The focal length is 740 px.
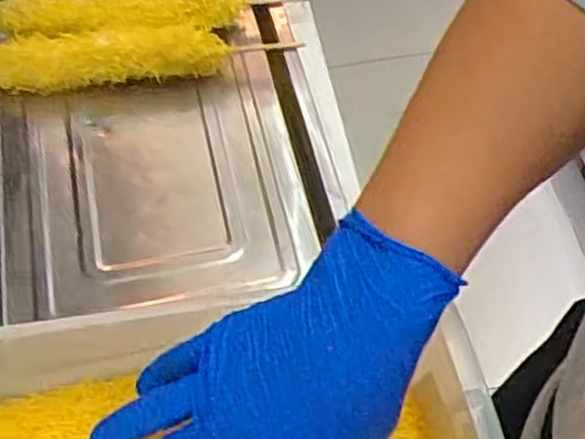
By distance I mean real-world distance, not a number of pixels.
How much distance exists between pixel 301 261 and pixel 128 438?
0.181 metres

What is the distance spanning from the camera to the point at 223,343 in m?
0.361

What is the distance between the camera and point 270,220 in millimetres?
525

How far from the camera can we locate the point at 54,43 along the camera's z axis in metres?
0.561

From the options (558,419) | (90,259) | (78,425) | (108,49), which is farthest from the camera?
(108,49)

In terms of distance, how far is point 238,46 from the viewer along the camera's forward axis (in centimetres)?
58.9

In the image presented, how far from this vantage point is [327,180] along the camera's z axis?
1.713 feet

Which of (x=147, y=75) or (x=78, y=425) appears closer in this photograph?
(x=78, y=425)

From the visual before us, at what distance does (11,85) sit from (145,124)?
102 mm

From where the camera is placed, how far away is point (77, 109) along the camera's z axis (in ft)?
1.870

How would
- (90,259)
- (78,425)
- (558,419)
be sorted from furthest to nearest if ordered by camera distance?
(90,259) > (78,425) > (558,419)

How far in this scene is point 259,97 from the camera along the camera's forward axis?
1.922 ft

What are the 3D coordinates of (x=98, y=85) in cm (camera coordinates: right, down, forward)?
(-14.9, -10.3, 57.3)

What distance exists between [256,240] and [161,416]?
6.86 inches

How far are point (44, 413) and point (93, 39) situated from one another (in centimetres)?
28.5

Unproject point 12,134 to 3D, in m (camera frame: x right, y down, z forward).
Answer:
(-0.206, -0.062, 0.549)

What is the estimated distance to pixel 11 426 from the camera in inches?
16.31

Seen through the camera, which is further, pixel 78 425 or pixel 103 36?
pixel 103 36

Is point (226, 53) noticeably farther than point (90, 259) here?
Yes

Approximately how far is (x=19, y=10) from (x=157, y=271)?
0.245 metres

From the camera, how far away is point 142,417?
1.217ft

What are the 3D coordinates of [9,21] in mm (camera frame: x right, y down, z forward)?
(-220, -154, 582)

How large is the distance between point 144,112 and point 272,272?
0.586 ft
